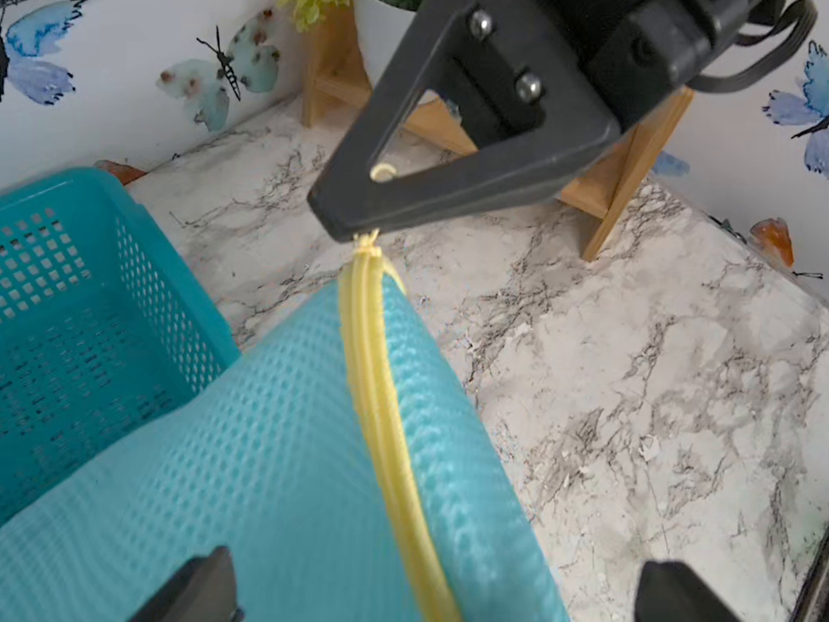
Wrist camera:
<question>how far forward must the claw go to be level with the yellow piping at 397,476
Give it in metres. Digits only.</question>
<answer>0.022</answer>
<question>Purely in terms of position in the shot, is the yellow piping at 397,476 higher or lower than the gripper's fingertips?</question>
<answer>higher</answer>
